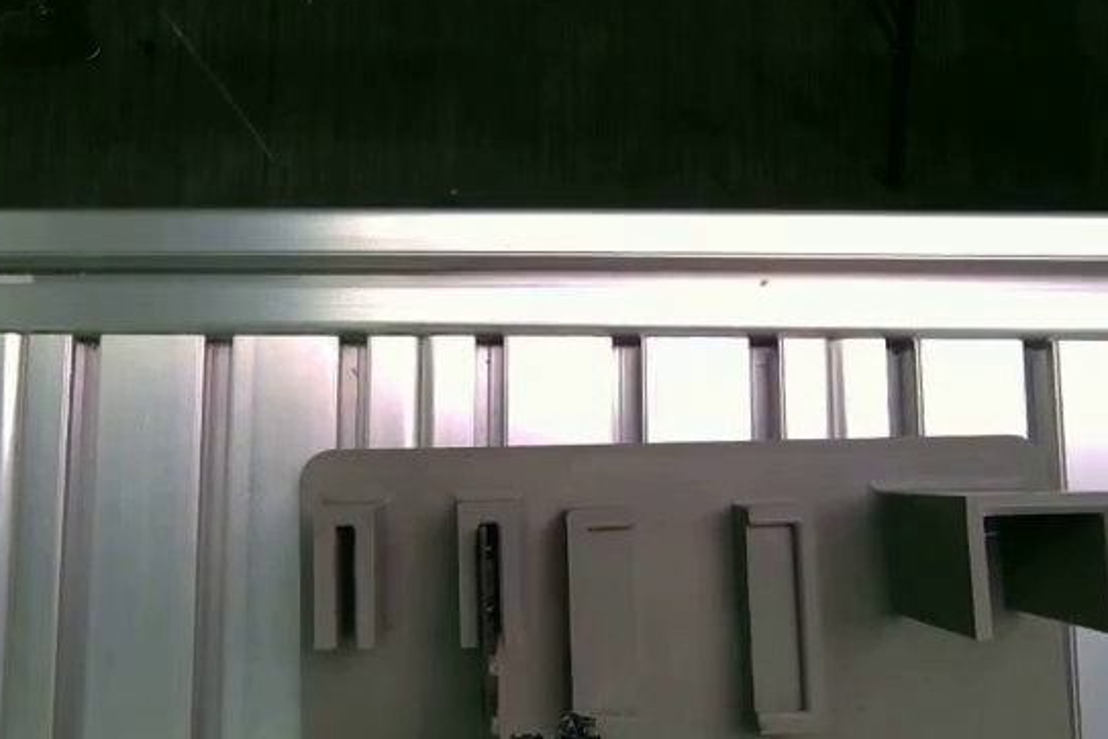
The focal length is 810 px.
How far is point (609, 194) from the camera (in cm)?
101.6
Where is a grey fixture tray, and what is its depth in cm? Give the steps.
Location: (790, 627)
Edges: (305, 654), (1068, 654)
Apparent size = 1068 − 305 = 763 px
Physical size ≈ 20.9 cm
Depth = focal length × physical size ÷ apparent size = 810 × 20.9 ÷ 763 = 22.2 cm
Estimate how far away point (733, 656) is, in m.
0.218
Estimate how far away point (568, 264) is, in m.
0.234
